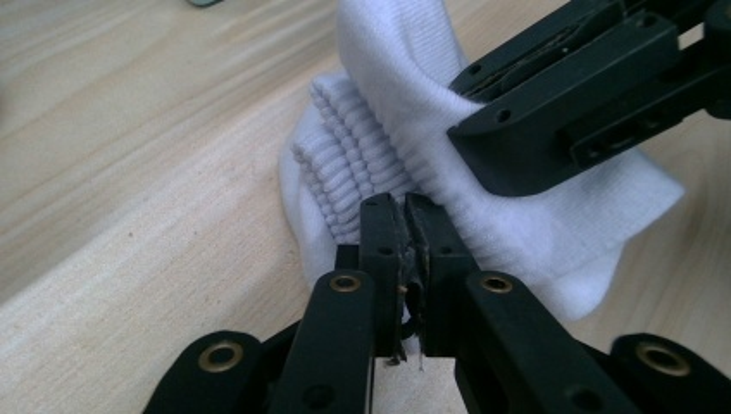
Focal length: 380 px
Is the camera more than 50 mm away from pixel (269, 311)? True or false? true
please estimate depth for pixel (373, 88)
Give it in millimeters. I'd estimate 91 mm.
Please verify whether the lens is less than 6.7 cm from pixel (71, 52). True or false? false
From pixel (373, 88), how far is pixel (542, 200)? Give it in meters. Roughly 0.048 m.
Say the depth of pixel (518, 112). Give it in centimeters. Somewhere near 7.1 cm.
